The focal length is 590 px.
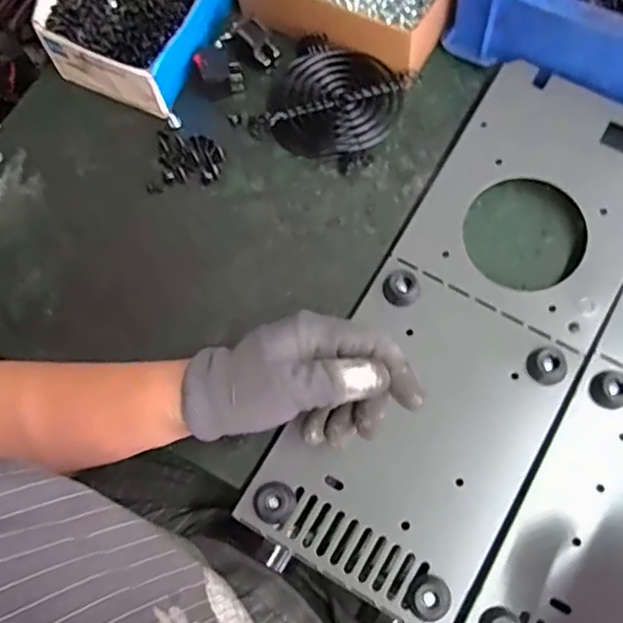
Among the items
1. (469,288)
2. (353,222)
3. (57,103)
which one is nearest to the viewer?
(469,288)

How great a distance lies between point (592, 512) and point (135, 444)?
29.1cm

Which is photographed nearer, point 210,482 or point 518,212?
point 518,212

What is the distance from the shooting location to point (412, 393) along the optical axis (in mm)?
315

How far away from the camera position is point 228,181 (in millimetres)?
466

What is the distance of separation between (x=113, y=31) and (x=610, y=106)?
0.383 meters

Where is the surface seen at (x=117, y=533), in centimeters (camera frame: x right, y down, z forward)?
(-10.4, 12.1, 31.8)

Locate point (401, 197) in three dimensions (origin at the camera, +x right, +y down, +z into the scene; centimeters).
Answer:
(7.0, -8.5, 45.0)

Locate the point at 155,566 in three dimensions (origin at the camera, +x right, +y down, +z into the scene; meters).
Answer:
(-0.086, 0.143, 0.326)

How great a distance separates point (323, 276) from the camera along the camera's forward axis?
43.4 cm

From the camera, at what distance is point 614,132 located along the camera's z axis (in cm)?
42.7

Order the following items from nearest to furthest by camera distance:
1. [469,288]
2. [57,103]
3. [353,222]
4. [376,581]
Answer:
[376,581] < [469,288] < [353,222] < [57,103]

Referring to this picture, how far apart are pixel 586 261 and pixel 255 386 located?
24.9 centimetres

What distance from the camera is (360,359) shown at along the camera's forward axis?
32.0 cm

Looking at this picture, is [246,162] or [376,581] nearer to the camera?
[376,581]

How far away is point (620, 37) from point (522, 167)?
0.323ft

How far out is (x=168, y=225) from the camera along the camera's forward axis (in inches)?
18.19

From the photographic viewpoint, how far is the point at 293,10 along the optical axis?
0.473 metres

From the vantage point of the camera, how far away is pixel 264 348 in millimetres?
328

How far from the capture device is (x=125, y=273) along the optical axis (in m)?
0.450

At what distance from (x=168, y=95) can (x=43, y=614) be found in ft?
1.226

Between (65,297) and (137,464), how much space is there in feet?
0.531

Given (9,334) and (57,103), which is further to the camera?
(57,103)
